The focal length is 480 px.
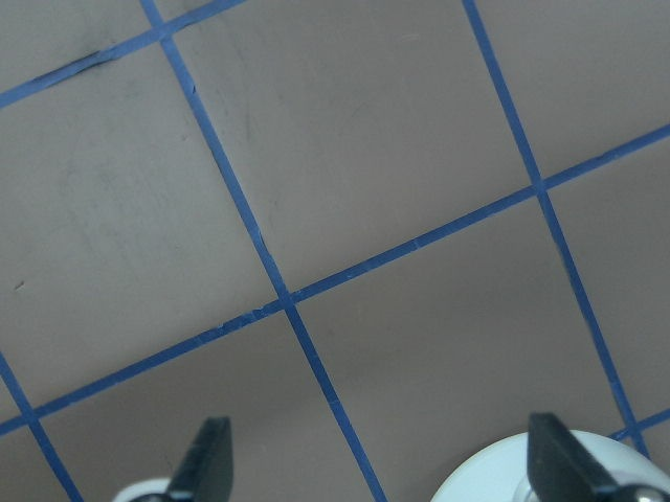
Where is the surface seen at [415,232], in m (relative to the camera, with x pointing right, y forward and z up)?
(0.065, 0.415, 0.015)

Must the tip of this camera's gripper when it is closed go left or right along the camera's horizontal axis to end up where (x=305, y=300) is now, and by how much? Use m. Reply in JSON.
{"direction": "left", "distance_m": 0.041}

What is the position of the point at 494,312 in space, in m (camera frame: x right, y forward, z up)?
(0.136, 0.425, -0.055)

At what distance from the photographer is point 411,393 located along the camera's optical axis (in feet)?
1.40

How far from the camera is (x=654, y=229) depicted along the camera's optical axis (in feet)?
1.40

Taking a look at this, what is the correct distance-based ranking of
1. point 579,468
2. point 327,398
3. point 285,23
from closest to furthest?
point 579,468 → point 285,23 → point 327,398

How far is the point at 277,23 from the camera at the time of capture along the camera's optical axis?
392 millimetres

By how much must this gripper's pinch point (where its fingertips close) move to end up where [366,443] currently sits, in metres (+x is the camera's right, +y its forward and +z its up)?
(0.012, 0.269, -0.114)

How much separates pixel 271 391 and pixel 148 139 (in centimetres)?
23.5

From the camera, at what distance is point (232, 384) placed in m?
0.42

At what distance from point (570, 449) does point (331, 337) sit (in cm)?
30.5

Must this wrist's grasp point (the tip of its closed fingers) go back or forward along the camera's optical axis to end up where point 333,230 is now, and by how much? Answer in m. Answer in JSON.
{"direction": "forward", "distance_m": 0.250}

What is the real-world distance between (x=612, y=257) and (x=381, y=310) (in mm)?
210

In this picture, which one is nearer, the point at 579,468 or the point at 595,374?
the point at 579,468

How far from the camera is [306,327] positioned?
1.366ft

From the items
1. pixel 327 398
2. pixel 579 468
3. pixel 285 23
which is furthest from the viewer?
pixel 327 398

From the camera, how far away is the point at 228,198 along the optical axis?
40.2cm

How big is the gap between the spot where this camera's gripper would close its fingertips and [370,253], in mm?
260

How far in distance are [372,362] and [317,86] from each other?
0.784ft

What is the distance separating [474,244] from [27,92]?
0.39m

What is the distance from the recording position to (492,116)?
41.0cm

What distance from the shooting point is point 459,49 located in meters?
0.40

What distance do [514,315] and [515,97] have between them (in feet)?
0.61

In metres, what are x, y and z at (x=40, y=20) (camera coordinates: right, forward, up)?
(-0.236, 0.380, 0.182)

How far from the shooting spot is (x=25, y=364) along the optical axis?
1.325 ft

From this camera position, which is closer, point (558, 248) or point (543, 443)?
point (543, 443)
